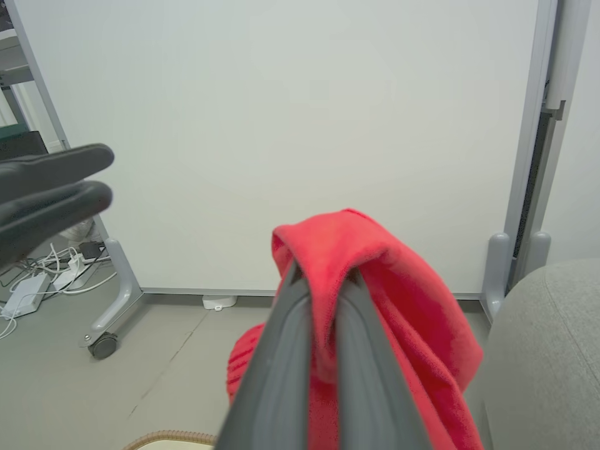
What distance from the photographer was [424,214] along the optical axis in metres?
0.631

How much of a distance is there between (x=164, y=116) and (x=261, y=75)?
23.5 cm

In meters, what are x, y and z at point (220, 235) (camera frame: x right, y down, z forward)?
(-0.196, 0.027, 0.778)

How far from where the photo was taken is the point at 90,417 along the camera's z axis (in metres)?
0.663

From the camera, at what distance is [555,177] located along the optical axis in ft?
1.757

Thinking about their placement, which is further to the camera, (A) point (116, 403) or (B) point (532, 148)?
(A) point (116, 403)

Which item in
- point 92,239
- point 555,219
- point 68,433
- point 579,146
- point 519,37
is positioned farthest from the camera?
point 92,239

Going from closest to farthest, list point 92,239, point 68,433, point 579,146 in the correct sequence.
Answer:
point 579,146 → point 68,433 → point 92,239

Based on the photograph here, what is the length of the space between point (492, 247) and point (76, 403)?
98.5 centimetres

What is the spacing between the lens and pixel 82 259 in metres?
1.217

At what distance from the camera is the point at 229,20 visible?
0.547 m

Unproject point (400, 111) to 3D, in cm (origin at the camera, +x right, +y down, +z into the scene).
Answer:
(18.6, -21.0, 54.8)

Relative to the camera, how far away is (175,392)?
0.687 metres

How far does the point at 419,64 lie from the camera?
50.5 cm

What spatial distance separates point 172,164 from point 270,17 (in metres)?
0.374

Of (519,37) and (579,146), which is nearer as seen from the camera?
(519,37)

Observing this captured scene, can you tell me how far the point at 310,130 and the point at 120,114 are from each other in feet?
1.370

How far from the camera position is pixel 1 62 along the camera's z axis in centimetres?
90.3

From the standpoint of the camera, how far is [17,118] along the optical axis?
5.853 feet

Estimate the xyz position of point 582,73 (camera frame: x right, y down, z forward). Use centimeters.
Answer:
(47.1, -25.4, 45.0)

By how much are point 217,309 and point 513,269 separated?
30.97 inches

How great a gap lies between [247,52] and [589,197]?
2.341 ft

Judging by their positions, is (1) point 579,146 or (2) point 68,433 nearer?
(1) point 579,146
